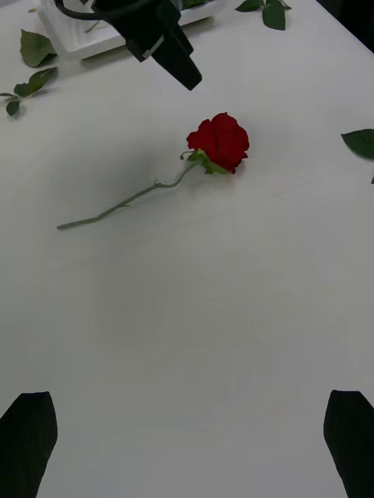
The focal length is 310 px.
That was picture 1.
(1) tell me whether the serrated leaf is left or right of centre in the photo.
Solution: Right.
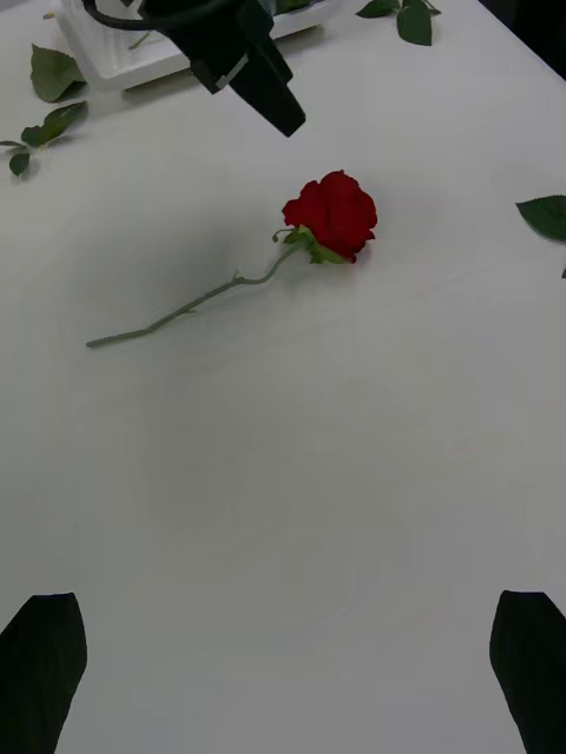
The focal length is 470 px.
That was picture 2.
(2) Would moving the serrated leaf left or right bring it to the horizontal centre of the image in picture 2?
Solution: Left.
